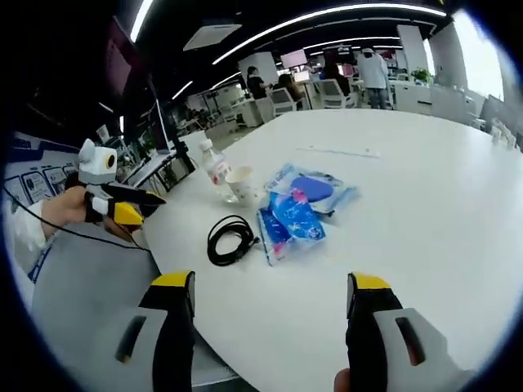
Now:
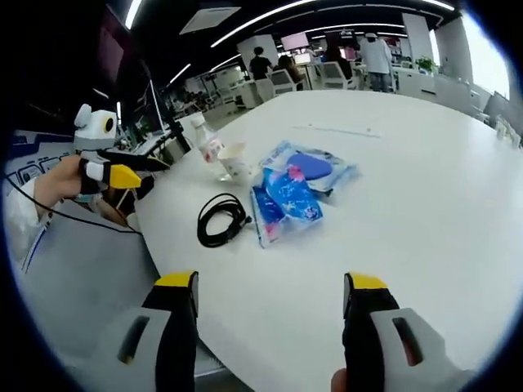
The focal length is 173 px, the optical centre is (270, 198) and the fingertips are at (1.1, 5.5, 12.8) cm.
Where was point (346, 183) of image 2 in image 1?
[347, 204]
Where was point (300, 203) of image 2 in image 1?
[304, 224]
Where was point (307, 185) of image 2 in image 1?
[310, 207]
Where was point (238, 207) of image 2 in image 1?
[246, 228]
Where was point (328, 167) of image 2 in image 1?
[330, 189]
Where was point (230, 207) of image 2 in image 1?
[239, 228]
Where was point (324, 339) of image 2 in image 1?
[328, 350]
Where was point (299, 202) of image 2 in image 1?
[303, 223]
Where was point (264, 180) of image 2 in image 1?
[270, 203]
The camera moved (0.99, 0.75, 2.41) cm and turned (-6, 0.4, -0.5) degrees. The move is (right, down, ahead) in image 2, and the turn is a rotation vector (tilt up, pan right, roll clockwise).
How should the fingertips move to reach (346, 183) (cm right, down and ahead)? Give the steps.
Match in image 1: (347, 204)
Lens distortion: small
Without the rotation = (347, 204) rotated by (6, -0.4, 0.5) degrees = (346, 187)
Shift in y = 187 - 183 = 4 px, too small to triangulate
Depth ≈ 30.0 cm
Right of the camera ≈ 14.3 cm
Down from the camera ≈ -2.9 cm
From the fingertips = (right, down, depth) - fingertips = (14.3, -2.9, 30.0) - (1.1, 5.5, 12.8) = (13.2, -8.4, 17.2) cm
Between the fingers? no
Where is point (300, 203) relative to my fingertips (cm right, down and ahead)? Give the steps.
Match in image 1: (304, 224)
Lens distortion: small
Without the rotation = (304, 224) rotated by (6, -0.4, 0.5) degrees = (302, 206)
Shift in y = 206 - 203 = 3 px, too small to triangulate
Depth ≈ 27.2 cm
Right of the camera = (x - centre x) * depth / focal length = (300 - 270) * 27.2 / 173 = 4.7 cm
Down from the camera = (y - centre y) * depth / focal length = (203 - 198) * 27.2 / 173 = 0.8 cm
From the fingertips = (right, down, depth) - fingertips = (4.7, 0.8, 27.2) - (1.1, 5.5, 12.8) = (3.6, -4.7, 14.4) cm
Between the fingers? no
